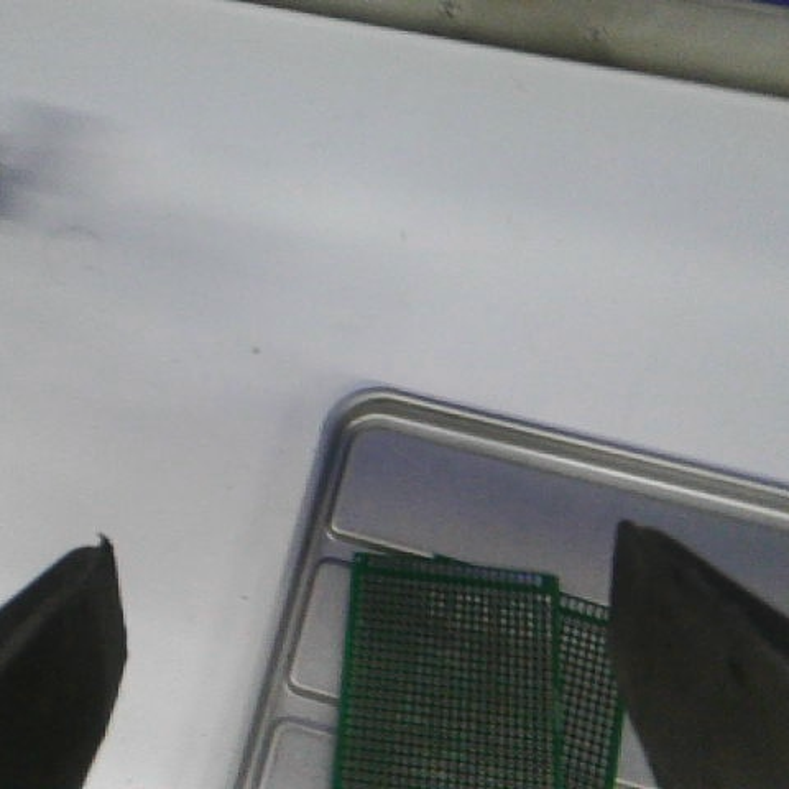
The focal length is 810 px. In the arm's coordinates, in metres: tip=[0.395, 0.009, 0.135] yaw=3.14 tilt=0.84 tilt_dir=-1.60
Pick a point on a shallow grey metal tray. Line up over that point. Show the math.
Shallow grey metal tray: pixel (423, 477)
Going straight down, the gripper lands at: (360, 696)
Error right in the image: about 0.021 m
Error up in the image: about 0.063 m
Image right, in the arm's axes = (cos(yaw), sin(yaw)) = (cos(3.14), sin(3.14)) = (-1.000, 0.002)
Image up, in the arm's axes = (-sin(yaw), cos(yaw)) = (-0.002, -1.000)
Move = error right * image right + error up * image up = 0.021 * (-1.000, 0.002) + 0.063 * (-0.002, -1.000) = (-0.021, -0.063) m
New position = tip + move = (0.395, 0.009) + (-0.021, -0.063) = (0.374, -0.054) m
Length of the move = sqrt((-0.021)^2 + (-0.063)^2) = 0.066 m
Lined up to begin with (within 0.02 m)? 0.066 >= 0.02, so no
